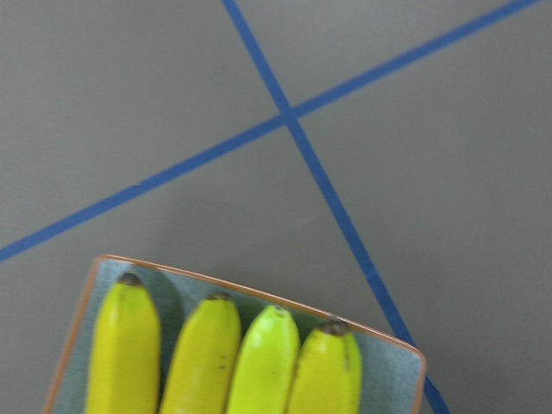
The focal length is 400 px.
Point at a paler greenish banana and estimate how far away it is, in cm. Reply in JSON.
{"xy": [263, 373], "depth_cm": 22.2}
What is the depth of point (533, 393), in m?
0.281
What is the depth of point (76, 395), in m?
0.247
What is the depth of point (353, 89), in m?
0.326
